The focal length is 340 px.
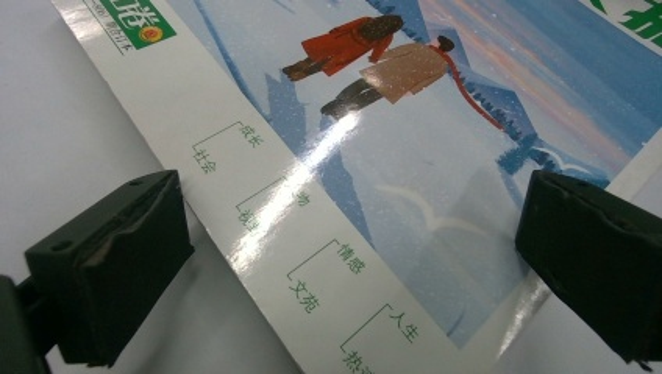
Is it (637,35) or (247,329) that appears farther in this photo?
(637,35)

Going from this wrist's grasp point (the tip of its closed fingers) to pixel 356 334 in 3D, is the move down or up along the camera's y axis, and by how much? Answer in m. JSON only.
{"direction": "down", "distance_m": 0.031}

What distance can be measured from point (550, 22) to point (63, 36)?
199 millimetres

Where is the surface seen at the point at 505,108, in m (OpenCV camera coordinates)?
(0.063, -0.028, 0.121)

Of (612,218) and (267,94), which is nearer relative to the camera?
(612,218)

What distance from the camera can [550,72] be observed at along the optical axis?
0.132 m

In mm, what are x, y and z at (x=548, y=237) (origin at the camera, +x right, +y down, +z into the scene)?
(51, 12, 78)

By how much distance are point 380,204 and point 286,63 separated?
0.053 m

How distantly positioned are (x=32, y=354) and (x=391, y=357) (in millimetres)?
63

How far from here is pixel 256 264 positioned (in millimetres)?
79

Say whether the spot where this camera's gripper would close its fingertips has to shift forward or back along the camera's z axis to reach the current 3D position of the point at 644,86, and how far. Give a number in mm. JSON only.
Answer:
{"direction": "forward", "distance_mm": 23}

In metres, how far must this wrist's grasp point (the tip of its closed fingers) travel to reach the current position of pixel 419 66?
0.053

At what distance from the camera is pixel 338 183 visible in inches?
3.56

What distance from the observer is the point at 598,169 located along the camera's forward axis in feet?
0.348

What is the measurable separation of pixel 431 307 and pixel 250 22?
0.333 ft

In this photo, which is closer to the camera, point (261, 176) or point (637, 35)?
point (261, 176)

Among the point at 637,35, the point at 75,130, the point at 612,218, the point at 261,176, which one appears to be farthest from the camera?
the point at 637,35

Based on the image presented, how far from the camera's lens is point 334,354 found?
7.3 cm

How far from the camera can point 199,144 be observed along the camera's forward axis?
90 mm

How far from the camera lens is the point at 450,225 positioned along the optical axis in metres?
0.090

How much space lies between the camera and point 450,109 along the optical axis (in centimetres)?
11.8

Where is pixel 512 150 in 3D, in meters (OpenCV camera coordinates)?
(0.061, -0.012, 0.112)

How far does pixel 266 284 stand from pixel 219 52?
7.2 centimetres

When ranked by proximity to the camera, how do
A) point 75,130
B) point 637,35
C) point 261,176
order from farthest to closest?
point 637,35, point 75,130, point 261,176

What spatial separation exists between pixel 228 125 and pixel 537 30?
0.441 feet

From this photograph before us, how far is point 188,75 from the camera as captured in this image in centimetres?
9.9

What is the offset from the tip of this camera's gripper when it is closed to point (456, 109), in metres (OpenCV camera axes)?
(0.034, -0.029, 0.007)
